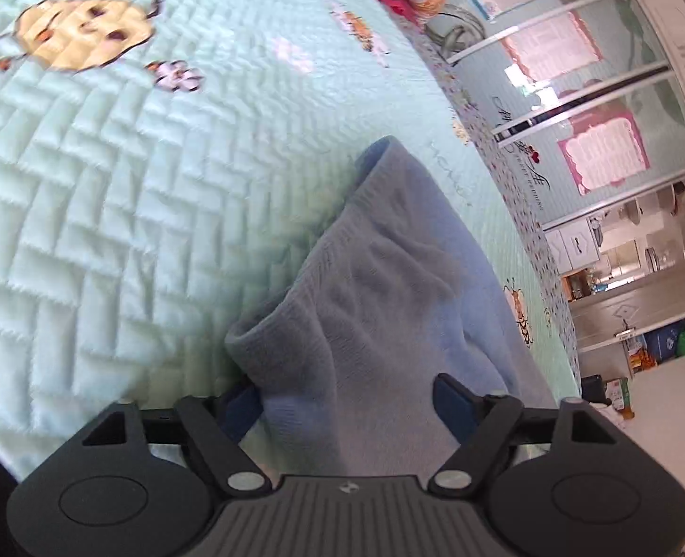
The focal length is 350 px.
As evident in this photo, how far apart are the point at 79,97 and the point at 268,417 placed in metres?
0.170

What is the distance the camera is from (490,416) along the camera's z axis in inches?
3.21

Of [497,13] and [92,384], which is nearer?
[92,384]

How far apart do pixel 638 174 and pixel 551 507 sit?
9.001 ft

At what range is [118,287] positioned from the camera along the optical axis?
4.40 inches

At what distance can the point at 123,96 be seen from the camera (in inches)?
5.24

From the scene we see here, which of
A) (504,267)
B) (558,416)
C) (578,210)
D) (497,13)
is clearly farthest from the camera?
(578,210)

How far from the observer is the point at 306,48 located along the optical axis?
30.5 cm

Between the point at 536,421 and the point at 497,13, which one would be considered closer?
the point at 536,421

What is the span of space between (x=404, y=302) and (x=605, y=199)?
8.428 ft

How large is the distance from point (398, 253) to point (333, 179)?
77mm

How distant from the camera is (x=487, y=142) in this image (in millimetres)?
1126

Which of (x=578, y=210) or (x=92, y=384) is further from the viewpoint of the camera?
(x=578, y=210)

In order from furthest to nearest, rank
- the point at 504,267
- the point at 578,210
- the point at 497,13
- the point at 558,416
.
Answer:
the point at 578,210 > the point at 497,13 > the point at 504,267 > the point at 558,416

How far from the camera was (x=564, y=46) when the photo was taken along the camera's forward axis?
1.574m

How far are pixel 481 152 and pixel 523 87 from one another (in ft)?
5.033

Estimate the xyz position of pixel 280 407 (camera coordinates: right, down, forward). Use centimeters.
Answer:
(-2.4, 5.0, 12.8)

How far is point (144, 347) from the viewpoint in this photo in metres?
0.113

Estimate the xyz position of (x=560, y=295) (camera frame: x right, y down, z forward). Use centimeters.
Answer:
(99.3, 6.7, 137.6)

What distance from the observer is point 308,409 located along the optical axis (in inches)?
5.14

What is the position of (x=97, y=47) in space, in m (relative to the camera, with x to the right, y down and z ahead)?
(-0.132, -0.126, 0.123)

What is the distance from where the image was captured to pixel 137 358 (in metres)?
0.109

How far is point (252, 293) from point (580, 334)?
128.12 inches
